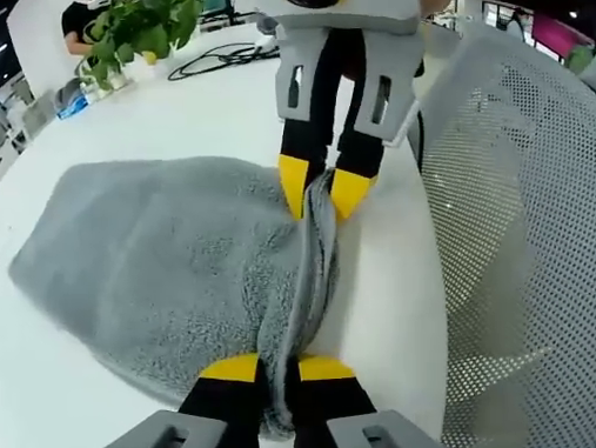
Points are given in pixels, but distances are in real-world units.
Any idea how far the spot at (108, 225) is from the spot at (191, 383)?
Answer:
148 millimetres
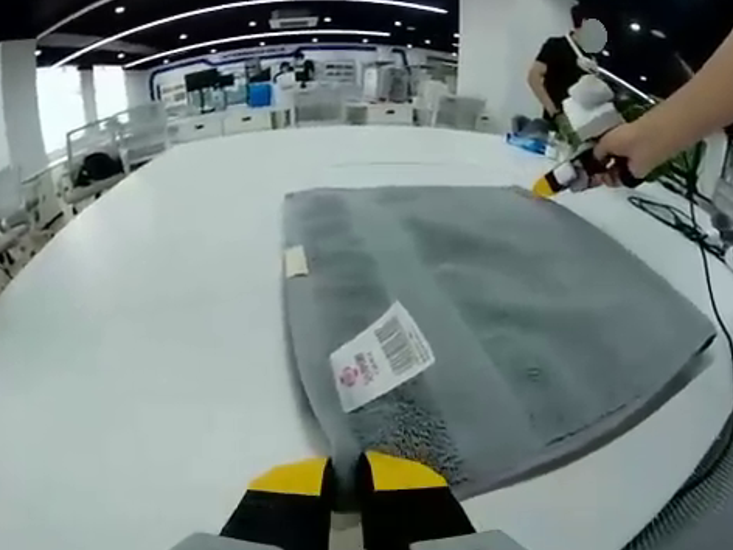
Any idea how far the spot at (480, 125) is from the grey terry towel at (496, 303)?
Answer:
3127 millimetres
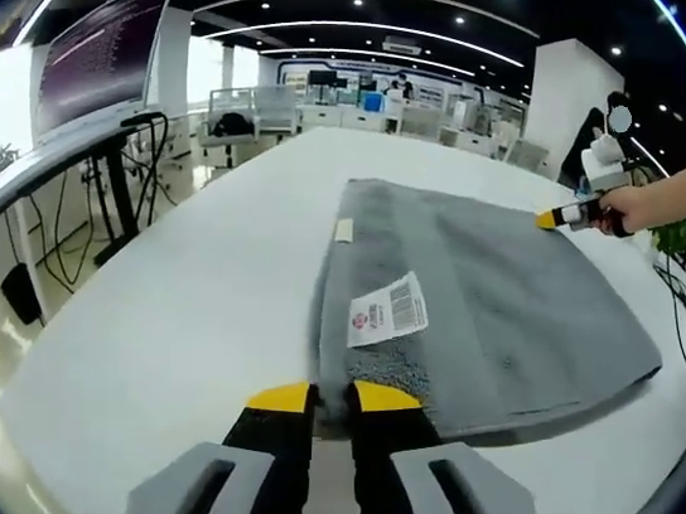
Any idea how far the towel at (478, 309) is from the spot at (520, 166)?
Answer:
3002 millimetres
